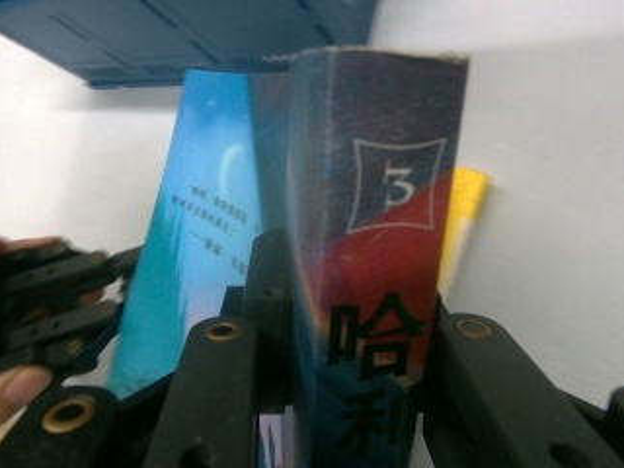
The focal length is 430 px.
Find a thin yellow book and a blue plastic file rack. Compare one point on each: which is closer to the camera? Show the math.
Thin yellow book: pixel (463, 213), depth ~ 17.4 cm
Blue plastic file rack: pixel (166, 30), depth ~ 23.1 cm
Comparison: 17.4 < 23.1
Closer: thin yellow book
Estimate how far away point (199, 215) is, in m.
0.171
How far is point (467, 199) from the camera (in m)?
0.174
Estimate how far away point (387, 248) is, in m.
0.059
